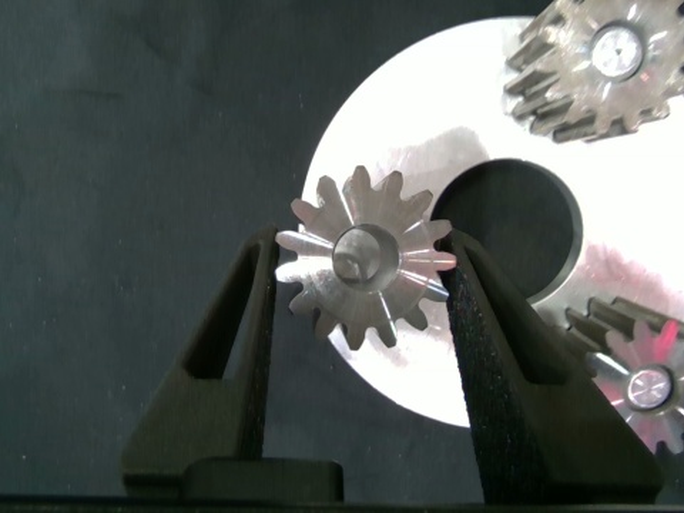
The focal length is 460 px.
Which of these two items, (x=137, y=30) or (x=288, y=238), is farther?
(x=137, y=30)

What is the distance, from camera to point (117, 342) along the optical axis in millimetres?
172

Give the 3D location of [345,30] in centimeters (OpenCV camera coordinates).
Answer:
(0.1, -7.7, 15.6)

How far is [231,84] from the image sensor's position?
15.9 cm

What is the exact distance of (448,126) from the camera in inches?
6.06

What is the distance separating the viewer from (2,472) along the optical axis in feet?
0.59

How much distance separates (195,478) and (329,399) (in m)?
0.12

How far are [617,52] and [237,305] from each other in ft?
0.39

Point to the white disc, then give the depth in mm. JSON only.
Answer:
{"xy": [661, 214], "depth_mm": 155}

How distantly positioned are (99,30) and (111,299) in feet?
0.32

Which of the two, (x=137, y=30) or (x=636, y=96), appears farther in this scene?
(x=137, y=30)

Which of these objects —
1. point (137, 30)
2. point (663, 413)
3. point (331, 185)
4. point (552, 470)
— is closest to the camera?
point (552, 470)

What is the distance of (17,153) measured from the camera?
163 millimetres

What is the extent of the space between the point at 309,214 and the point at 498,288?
4.4 cm

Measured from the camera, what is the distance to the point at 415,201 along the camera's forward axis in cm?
10.8

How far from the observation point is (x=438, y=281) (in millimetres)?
108

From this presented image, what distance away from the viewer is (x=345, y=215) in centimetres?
10.5

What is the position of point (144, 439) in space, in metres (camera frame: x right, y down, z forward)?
(-0.029, 0.027, 0.066)
